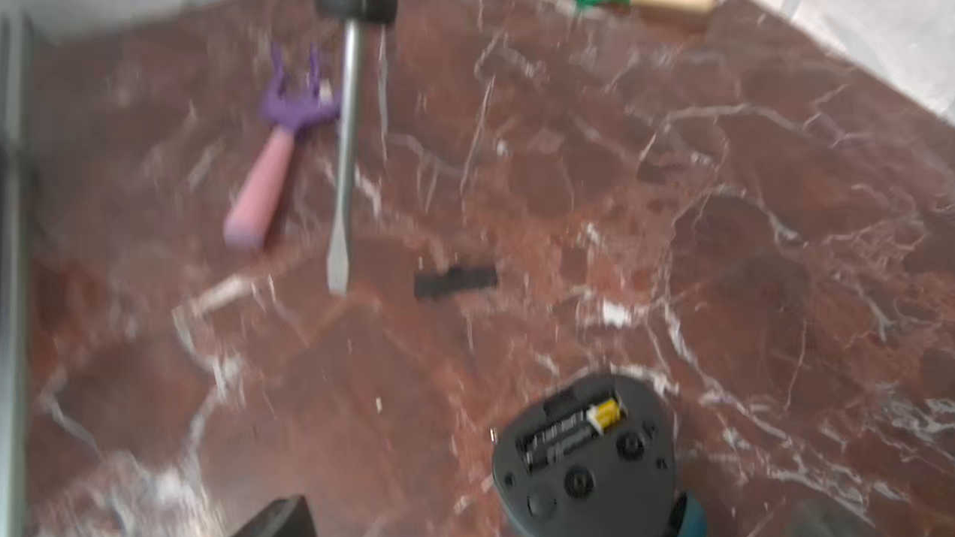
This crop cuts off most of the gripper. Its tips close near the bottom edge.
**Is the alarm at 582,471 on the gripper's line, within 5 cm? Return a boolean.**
False

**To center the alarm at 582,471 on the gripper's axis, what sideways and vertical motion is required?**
1.5 cm right, then 10.9 cm down

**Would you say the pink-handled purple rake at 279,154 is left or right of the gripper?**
Left

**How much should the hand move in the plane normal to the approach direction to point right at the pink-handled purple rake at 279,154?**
21.6 cm left, then 4.1 cm down

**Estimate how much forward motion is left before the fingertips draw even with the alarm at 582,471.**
10.1 cm

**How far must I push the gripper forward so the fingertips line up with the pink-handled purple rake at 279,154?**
32.4 cm

